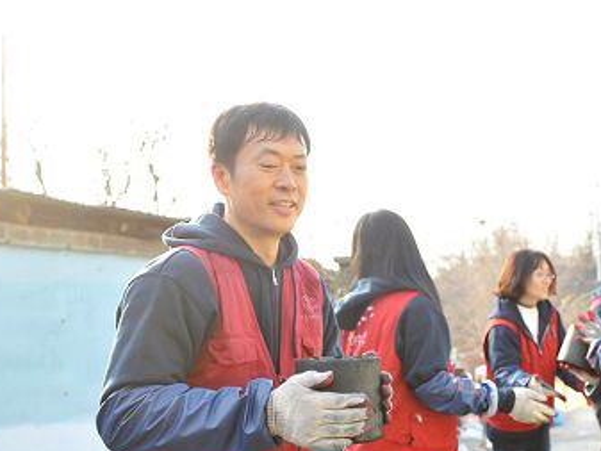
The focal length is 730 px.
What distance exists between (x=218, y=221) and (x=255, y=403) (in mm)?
643

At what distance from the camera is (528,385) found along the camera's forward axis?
162 inches

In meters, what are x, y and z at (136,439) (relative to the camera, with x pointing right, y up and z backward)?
(-0.38, -0.51, -1.77)

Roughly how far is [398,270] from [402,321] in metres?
0.28

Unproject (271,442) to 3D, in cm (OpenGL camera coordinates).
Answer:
(-7, -53, -177)

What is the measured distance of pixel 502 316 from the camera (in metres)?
4.78

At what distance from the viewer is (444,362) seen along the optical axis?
3262 mm

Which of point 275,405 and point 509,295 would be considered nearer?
point 275,405

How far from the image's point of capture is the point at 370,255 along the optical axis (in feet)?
11.6

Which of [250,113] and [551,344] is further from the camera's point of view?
[551,344]

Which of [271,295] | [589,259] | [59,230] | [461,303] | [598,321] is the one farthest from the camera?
[589,259]

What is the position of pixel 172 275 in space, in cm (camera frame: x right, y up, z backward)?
(-33, -13, -198)

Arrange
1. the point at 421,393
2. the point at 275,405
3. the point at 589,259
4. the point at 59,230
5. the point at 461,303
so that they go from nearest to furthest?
the point at 275,405 → the point at 421,393 → the point at 59,230 → the point at 461,303 → the point at 589,259

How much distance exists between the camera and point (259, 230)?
2287 millimetres

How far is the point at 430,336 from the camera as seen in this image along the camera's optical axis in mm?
3248

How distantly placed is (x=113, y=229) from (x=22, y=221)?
3.09 ft

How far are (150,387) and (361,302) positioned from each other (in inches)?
68.2

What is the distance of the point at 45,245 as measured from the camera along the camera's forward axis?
6161 mm

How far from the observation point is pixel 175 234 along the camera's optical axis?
2227 mm

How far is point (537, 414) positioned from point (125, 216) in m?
4.35

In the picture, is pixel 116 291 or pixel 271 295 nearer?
pixel 271 295

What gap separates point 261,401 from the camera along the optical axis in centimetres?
178

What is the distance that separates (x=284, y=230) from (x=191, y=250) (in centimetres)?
31
